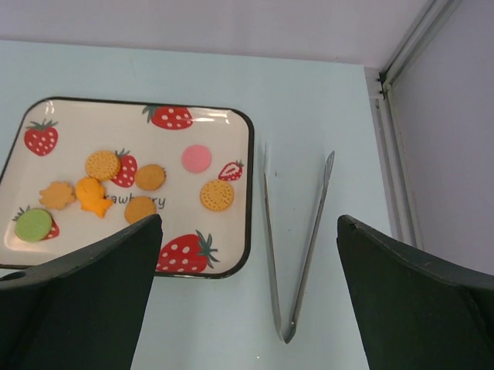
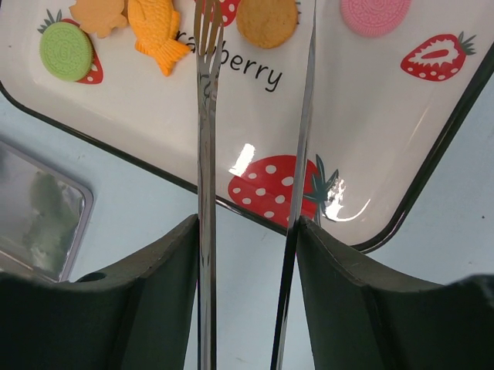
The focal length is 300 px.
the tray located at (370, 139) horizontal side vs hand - right
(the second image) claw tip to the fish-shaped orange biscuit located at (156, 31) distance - 16.2 centimeters
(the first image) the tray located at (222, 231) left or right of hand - left
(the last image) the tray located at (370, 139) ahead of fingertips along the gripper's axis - 8.6 centimeters
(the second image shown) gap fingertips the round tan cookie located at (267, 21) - 15.0 centimeters
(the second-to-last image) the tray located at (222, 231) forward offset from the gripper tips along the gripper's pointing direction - 13.7 centimeters
